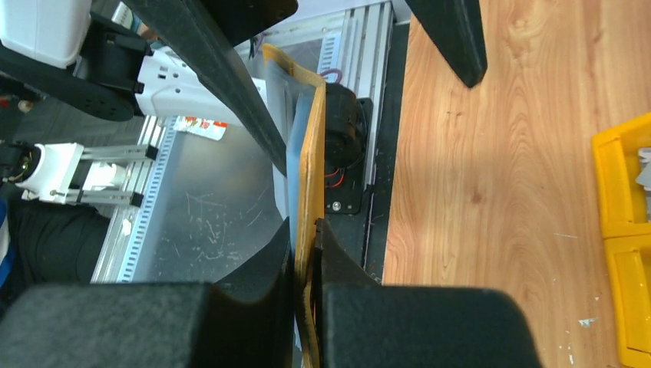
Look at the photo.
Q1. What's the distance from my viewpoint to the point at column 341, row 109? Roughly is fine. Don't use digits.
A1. Sixteen inches

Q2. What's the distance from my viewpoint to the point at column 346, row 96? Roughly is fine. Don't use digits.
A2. Seventeen inches

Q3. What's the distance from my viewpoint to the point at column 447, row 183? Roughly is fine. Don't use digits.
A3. Eighteen inches

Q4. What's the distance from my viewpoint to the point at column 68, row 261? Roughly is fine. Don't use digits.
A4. Thirty inches

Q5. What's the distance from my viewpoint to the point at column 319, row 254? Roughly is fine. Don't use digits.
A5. Four inches

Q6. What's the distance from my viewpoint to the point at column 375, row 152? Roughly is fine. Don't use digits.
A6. Twenty-one inches

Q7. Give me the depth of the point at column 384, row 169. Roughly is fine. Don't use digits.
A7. Twenty inches

